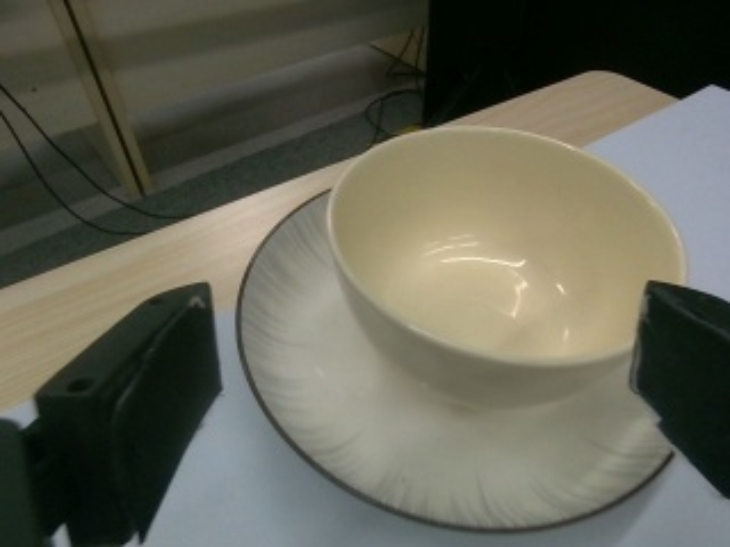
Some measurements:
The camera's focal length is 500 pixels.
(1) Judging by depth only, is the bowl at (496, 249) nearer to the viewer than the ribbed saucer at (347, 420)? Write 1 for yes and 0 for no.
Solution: 0
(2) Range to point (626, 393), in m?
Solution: It's about 0.191m away.
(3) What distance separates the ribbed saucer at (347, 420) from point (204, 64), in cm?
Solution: roughly 128.7cm
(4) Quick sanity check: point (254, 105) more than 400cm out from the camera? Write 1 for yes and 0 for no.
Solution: 0
